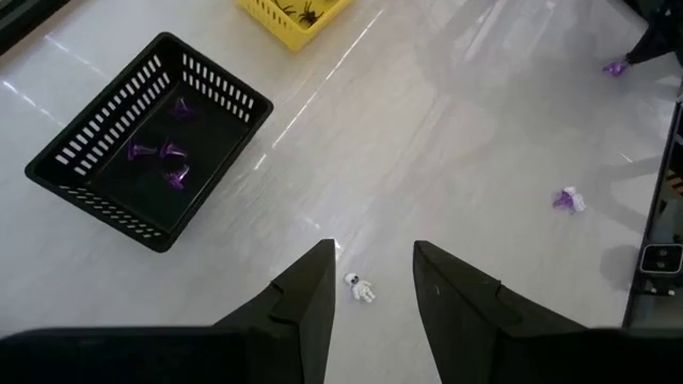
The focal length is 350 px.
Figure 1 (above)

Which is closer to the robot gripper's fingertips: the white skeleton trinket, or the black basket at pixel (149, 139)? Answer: The white skeleton trinket
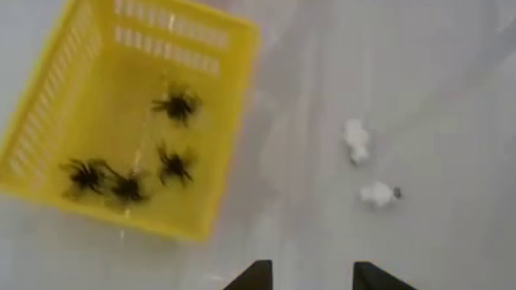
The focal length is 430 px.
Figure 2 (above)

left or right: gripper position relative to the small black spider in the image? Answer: Right
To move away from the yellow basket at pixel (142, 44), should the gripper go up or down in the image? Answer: Down
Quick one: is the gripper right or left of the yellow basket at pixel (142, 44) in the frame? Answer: Right
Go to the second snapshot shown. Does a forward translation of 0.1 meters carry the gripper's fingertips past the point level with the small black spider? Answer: No
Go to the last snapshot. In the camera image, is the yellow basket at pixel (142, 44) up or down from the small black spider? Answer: Up
